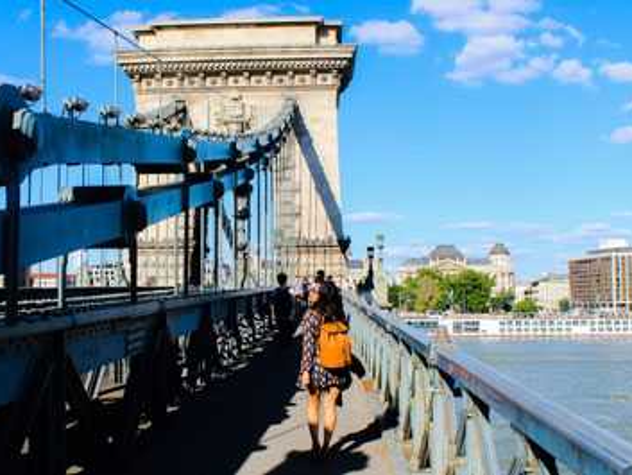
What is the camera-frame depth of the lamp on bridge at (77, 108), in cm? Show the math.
Edge pixels: (62, 105), (89, 105)
True span across the line of sight ≈ 19.4 cm
Apparent span = 89 − 62 = 27 px
Focal length ≈ 900 px
Depth = focal length × true span / apparent span = 900 × 19.4 / 27 = 646.7 cm
